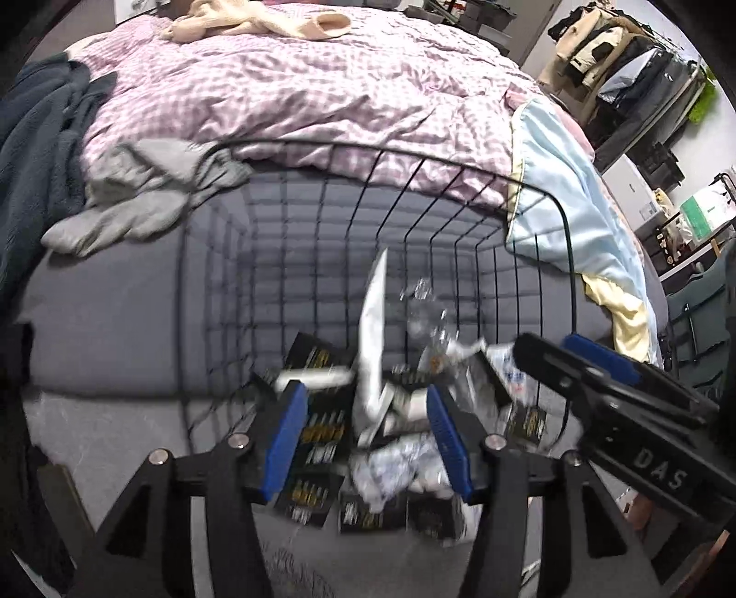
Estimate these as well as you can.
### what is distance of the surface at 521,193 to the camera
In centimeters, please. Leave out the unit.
31.7

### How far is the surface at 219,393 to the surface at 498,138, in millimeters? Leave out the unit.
494

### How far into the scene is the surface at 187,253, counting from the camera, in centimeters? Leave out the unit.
24.6

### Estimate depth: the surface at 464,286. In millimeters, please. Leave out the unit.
309

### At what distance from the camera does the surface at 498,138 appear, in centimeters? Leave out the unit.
34.1

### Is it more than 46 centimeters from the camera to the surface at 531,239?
No.

